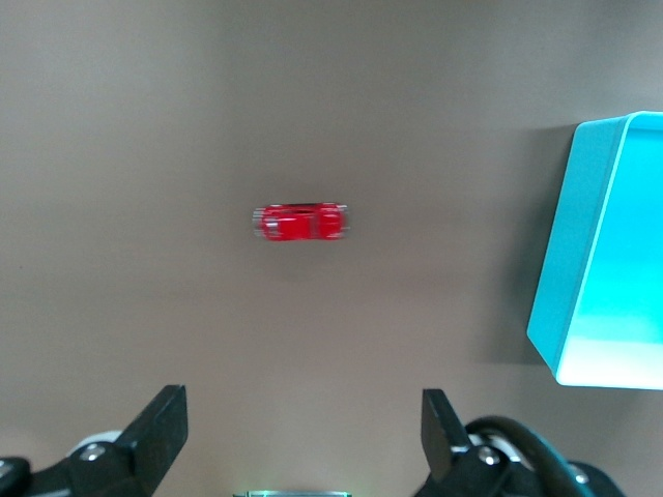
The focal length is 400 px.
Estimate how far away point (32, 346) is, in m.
0.569
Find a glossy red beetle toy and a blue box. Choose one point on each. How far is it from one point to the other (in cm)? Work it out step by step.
Glossy red beetle toy: pixel (291, 222), depth ≈ 48.9 cm
Blue box: pixel (595, 328), depth ≈ 57.9 cm
Gap in the image plane ≈ 45.7 cm
Depth gap = 57.9 − 48.9 = 9.0 cm
Distance = √(gap in the image plane² + depth gap²) = √(45.7² + 9.0²) = 46.6 cm
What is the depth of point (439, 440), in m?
0.122
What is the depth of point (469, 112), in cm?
48.5
